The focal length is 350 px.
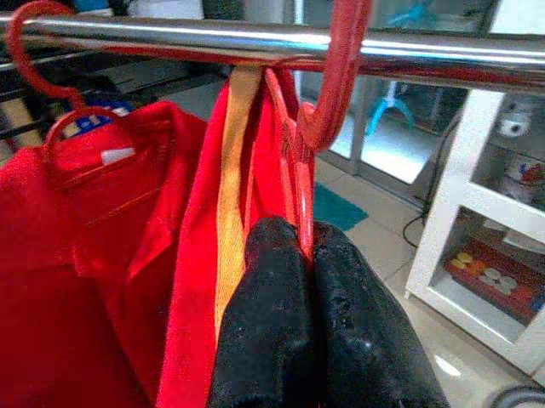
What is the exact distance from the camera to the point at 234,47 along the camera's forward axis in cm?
16.1

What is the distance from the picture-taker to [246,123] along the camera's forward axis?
17.6cm

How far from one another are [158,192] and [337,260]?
0.32 metres

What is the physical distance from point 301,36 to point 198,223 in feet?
0.34

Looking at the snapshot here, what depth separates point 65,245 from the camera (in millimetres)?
310

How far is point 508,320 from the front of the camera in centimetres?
83.4

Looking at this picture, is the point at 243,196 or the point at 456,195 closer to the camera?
the point at 243,196

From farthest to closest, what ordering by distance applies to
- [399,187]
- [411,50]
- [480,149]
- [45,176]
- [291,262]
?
1. [399,187]
2. [480,149]
3. [45,176]
4. [411,50]
5. [291,262]

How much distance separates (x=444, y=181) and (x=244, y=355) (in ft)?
2.69

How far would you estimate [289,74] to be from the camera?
0.16 m

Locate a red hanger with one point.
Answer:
(299, 182)

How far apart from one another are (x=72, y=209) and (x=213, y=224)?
0.654 ft

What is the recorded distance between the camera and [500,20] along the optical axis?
0.56 m

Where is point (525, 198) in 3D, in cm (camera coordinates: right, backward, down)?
(55.4, -74.7, -0.5)

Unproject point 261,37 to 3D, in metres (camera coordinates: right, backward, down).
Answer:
(-0.005, -0.153, -0.073)

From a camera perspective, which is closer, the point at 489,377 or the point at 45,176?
the point at 45,176

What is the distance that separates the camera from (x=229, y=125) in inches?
7.07

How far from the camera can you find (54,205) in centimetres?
29.8
